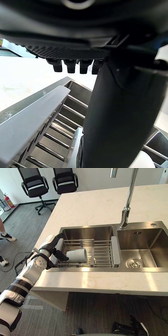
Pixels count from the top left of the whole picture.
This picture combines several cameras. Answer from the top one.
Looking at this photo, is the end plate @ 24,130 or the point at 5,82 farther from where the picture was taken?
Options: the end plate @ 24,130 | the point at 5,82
the point at 5,82
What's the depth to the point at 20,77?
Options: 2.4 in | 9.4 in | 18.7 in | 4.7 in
9.4 in
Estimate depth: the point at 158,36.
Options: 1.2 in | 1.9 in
1.9 in
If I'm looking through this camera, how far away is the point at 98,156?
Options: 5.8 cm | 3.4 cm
5.8 cm
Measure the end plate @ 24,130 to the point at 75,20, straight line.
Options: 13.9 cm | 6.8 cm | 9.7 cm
9.7 cm
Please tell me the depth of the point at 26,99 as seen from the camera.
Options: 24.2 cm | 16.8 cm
16.8 cm
